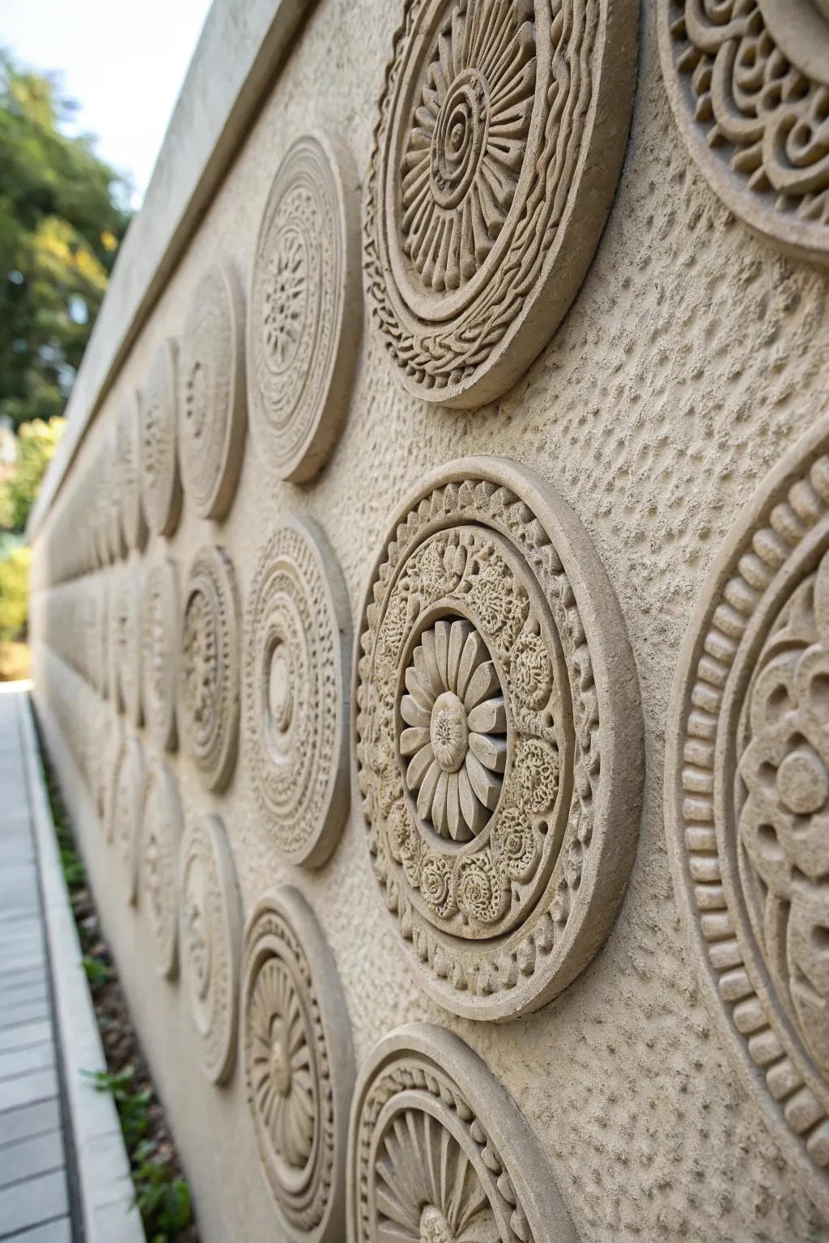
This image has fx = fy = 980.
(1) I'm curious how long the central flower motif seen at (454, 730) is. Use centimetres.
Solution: 20.5
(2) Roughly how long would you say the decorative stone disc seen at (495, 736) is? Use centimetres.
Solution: 48.8
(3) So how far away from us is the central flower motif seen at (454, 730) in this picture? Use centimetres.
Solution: 90.9
